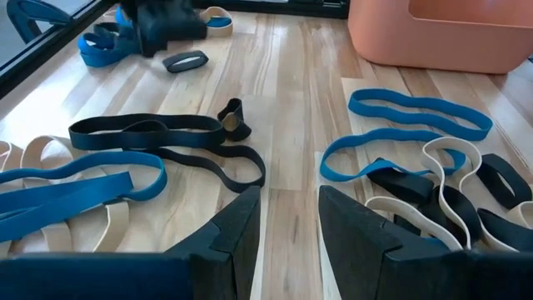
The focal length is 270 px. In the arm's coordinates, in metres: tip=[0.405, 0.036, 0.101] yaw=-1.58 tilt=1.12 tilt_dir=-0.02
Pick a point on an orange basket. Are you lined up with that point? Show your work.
Orange basket: pixel (469, 36)
Going straight down, the gripper lands at: (279, 289)
Error right in the image ≈ 0.249 m
Error up in the image ≈ 0.284 m
Image right, in the arm's axes = (cos(yaw), sin(yaw)) = (cos(-1.58), sin(-1.58)) = (-0.009, -1.000)
Image up, in the arm's axes = (-sin(yaw), cos(yaw)) = (1.000, -0.009)
Move = error right × image right + error up × image up = 0.249 × (-0.009, -1.000) + 0.284 × (1.000, -0.009) = (0.282, -0.252) m
Target = tip + move = (0.405, 0.036) + (0.282, -0.252) = (0.687, -0.216) m
Distance to move = √(0.282² + (-0.252)²) = 0.378 m
Lined up (within 0.02 m)? 0.378 ≥ 0.02, so no
